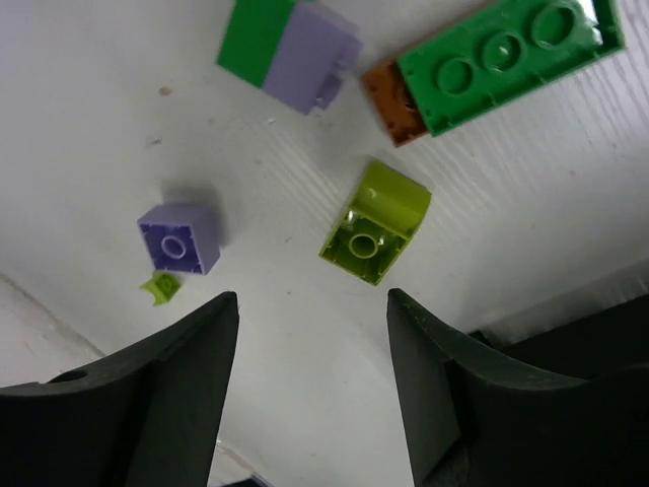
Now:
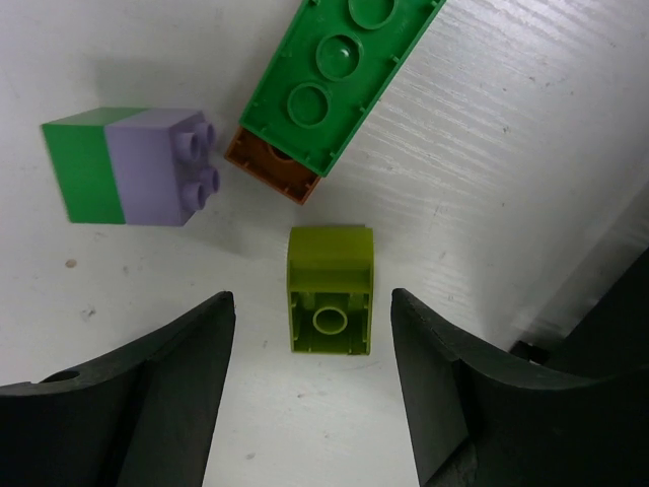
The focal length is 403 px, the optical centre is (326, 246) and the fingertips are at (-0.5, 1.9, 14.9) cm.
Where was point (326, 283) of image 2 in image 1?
[377, 216]
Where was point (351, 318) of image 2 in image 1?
[379, 251]
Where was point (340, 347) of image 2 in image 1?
[357, 270]
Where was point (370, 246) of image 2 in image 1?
[425, 206]
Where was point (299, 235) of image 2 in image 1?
[377, 170]
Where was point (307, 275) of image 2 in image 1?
[366, 203]
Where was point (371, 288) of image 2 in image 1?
[410, 237]
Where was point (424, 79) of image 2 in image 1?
[540, 103]
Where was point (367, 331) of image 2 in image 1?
[386, 267]
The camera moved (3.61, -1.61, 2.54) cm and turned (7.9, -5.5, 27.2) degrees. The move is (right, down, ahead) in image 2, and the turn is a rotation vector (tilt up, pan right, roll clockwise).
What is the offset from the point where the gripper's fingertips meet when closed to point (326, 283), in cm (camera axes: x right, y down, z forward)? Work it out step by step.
Match in image 1: (377, 216)
Lens distortion: small
Corrected for the turn = (377, 216) rotated by (-7.9, 5.5, -27.2) degrees = (408, 240)
Disparity in x = 408 - 326 = 82 px
Pixels from centre = 408 - 326 = 82 px
Depth = (focal length × move right - pixels from centre × move ahead) / disparity = (403 × 3.61 - 82 × 2.54) / 82 = (1454.83 - 208.28) / 82 = 1246.55 / 82 = 15.2 cm
Right of the camera = (x - centre x) × depth / focal length = (326 - 326) × 15.2 / 403 = 0.0 cm
Down from the camera = (y - centre y) × depth / focal length = (283 - 246) × 15.2 / 403 = 1.4 cm
Offset = (right, down, depth) - fingertips = (0.0, 1.4, 15.2) - (-0.5, 1.9, 14.9) = (0.5, -0.5, 0.3) cm
Between the fingers? maybe
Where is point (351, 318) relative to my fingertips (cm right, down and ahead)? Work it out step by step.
Match in image 1: (379, 251)
Lens distortion: small
Corrected for the turn = (379, 251) rotated by (-7.9, 5.5, -27.2) degrees = (428, 271)
Disparity in x = 428 - 351 = 77 px
Pixels from centre = 428 - 326 = 102 px
Depth = (focal length × move right - pixels from centre × move ahead) / disparity = (403 × 3.61 - 102 × 2.54) / 77 = (1454.83 - 259.08) / 77 = 1195.75 / 77 = 15.5 cm
Right of the camera = (x - centre x) × depth / focal length = (351 - 326) × 15.5 / 403 = 1.0 cm
Down from the camera = (y - centre y) × depth / focal length = (318 - 246) × 15.5 / 403 = 2.8 cm
Offset = (right, down, depth) - fingertips = (1.0, 2.8, 15.5) - (-0.5, 1.9, 14.9) = (1.5, 0.9, 0.6) cm
Between the fingers? maybe
